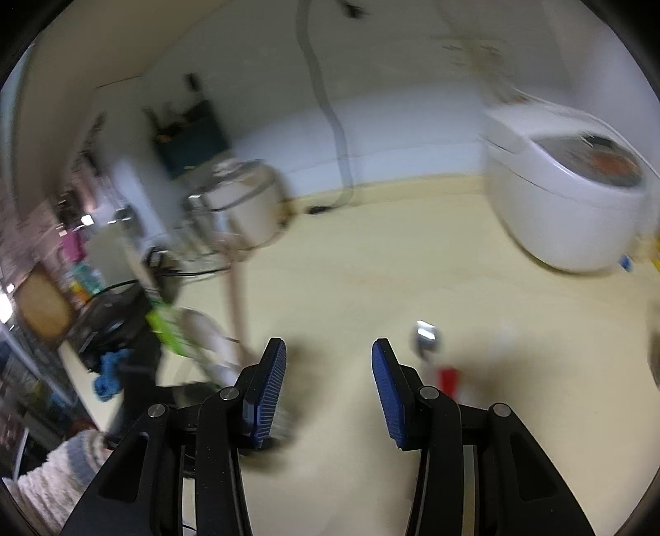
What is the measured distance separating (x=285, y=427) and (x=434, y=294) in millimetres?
248

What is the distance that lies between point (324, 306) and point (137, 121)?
0.77 m

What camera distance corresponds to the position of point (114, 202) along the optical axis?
620 mm

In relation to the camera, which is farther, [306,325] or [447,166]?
[447,166]

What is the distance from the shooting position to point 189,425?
0.202ft

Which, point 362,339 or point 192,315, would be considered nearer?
point 192,315

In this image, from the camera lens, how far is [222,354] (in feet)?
0.69

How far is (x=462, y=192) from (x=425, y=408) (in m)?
0.58

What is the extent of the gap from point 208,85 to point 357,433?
798mm

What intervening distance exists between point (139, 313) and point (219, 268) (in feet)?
0.72

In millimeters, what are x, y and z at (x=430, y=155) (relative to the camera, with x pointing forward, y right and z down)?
(491, 235, -285)

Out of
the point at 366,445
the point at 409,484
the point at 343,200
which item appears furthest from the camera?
the point at 343,200

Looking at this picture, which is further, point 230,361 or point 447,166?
point 447,166

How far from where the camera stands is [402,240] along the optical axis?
1.456ft

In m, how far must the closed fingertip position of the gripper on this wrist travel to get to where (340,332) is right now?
0.20

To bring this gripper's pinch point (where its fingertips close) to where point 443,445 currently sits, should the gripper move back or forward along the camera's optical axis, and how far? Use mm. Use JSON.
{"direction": "back", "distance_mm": 79}

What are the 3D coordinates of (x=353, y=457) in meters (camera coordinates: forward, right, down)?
(0.197, 0.026, 0.166)

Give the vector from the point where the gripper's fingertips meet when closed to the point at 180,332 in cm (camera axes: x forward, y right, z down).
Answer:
(5.8, -12.5, 0.7)

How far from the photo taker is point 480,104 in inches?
14.42

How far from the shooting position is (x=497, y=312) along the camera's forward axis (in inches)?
10.21

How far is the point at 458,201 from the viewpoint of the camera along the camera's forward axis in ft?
1.61

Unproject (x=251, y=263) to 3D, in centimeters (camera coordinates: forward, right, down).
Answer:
(56.2, -17.0, -4.1)

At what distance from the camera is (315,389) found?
0.892 feet

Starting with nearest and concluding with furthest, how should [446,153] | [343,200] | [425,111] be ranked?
1. [425,111]
2. [446,153]
3. [343,200]

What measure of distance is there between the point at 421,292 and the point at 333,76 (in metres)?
0.48

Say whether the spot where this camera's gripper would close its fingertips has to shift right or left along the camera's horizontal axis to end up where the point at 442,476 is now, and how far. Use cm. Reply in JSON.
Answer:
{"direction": "right", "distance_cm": 2.5}

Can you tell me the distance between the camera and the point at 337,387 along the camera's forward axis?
0.27 metres
